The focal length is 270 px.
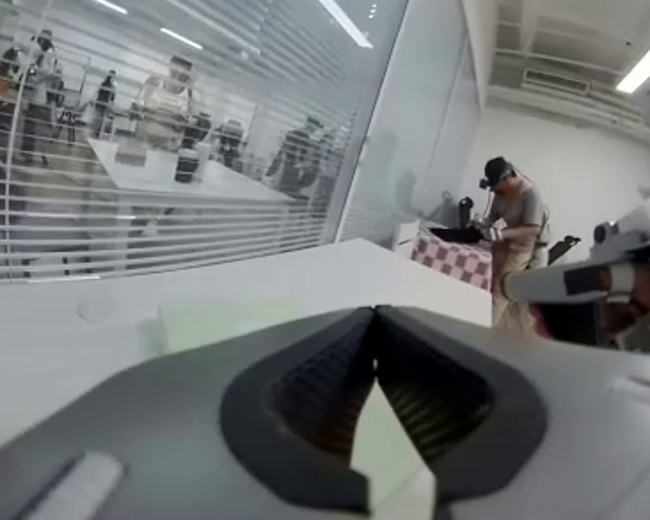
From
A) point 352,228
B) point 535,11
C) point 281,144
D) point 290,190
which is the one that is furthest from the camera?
point 535,11

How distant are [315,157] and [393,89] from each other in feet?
1.636

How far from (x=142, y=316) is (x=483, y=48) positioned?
337.4 centimetres

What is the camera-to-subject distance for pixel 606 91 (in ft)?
6.424

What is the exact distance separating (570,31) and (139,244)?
4282 mm

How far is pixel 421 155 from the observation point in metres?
1.514

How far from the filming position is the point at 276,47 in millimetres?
463

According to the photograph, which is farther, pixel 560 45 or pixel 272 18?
pixel 560 45

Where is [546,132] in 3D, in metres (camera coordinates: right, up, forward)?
(3.388, 1.768, 2.915)

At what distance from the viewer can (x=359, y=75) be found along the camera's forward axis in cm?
70.5

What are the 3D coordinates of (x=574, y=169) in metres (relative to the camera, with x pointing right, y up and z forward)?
(3.730, 1.118, 2.823)

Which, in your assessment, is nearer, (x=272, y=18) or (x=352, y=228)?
(x=272, y=18)

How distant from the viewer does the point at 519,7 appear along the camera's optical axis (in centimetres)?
170.6

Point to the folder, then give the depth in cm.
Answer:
(238, 325), 44.2 cm

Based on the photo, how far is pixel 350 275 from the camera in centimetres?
78.2

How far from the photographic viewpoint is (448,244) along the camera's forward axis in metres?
1.626

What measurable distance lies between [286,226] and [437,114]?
139.6 cm

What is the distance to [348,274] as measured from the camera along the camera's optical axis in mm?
792

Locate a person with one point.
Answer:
(515, 219)
